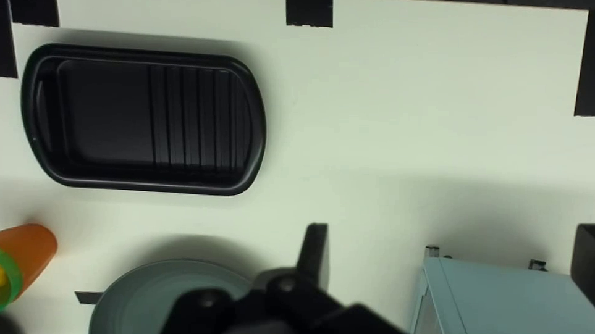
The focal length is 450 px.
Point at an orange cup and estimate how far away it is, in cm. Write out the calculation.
Location: (8, 256)
Edges: (10, 228), (10, 302)
Span in the image = 302 - 228 = 74 px
Actual span ≈ 8.0 cm
Distance from the camera = focal length * actual span / span in the image = 450 * 8.0 / 74 = 48.6 cm
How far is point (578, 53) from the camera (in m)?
0.491
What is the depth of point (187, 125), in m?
0.511
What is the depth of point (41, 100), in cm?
48.5
